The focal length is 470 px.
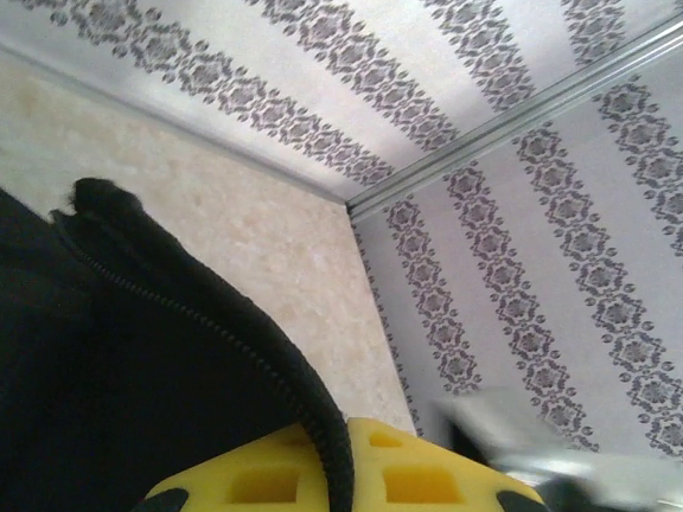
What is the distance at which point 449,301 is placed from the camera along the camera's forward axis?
32.93 inches

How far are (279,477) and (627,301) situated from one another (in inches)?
29.73

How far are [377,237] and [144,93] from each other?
0.520 metres

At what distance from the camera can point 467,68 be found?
66.4 cm

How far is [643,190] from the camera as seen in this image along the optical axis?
69.6cm

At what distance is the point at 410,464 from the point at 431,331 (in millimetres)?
798

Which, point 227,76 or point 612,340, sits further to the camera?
point 612,340

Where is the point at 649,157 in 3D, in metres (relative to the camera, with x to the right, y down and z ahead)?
(0.460, -0.148, 0.697)

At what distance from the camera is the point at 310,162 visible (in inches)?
30.53

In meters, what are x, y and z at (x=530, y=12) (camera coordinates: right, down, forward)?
(0.240, -0.308, 0.597)

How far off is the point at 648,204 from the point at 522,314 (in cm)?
24.5

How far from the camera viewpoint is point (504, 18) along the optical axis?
592 mm

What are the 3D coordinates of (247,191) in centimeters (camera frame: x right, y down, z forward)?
(-12.7, -8.7, 63.3)

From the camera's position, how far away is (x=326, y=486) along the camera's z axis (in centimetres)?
6.4

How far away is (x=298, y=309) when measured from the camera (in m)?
0.617

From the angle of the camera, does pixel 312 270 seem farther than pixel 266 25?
Yes

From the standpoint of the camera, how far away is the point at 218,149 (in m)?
0.622

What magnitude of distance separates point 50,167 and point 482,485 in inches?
17.54

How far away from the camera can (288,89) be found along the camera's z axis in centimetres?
60.0

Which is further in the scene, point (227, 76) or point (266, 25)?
point (227, 76)

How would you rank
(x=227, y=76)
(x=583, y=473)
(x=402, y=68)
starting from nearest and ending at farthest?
(x=583, y=473) < (x=227, y=76) < (x=402, y=68)

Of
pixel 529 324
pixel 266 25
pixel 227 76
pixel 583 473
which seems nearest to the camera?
pixel 583 473

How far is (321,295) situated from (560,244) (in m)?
0.393
